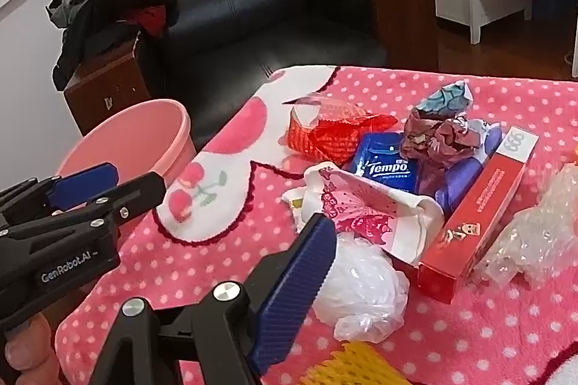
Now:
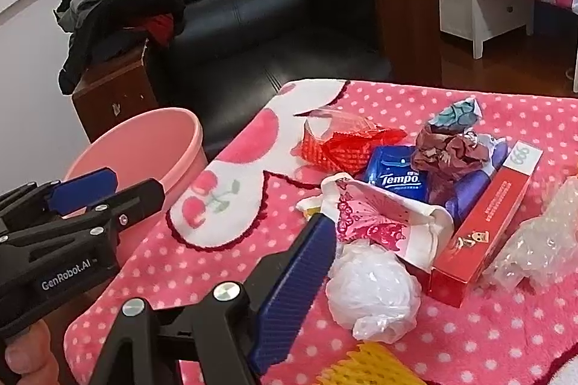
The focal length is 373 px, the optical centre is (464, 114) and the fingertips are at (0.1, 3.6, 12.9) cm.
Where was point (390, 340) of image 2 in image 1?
[376, 339]
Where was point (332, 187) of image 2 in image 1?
[316, 177]
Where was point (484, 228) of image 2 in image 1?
[475, 219]
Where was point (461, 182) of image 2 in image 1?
[452, 171]
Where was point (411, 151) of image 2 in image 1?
[400, 138]
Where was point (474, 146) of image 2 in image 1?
[465, 132]
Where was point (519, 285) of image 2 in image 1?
[513, 280]
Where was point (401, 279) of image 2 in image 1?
[386, 275]
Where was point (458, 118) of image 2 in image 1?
[448, 103]
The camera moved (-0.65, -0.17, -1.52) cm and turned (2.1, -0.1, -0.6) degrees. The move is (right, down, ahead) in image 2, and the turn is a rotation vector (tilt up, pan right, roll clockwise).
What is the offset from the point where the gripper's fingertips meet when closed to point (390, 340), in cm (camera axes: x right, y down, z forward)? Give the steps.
Same point in image 1: (376, 339)
Lens distortion: too large to triangulate
Depth by eye ≈ 17.9 cm
Right of the camera ≈ -4.2 cm
Down from the camera ≈ 12.7 cm
From the fingertips = (right, down, depth) - fingertips = (-4.2, 12.7, 17.9) - (0.1, 3.6, 12.9) = (-4.3, 9.1, 5.0) cm
Would closing now pinch that exact spot? no
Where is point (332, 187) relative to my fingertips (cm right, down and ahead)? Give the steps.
Same point in image 1: (316, 177)
Lens distortion: too large to triangulate
Depth by eye ≈ 23.8 cm
Right of the camera ≈ -8.9 cm
Down from the camera ≈ 4.9 cm
From the fingertips = (right, down, depth) - fingertips = (-8.9, 4.9, 23.8) - (0.1, 3.6, 12.9) = (-9.0, 1.3, 10.9) cm
Would closing now pinch that exact spot? no
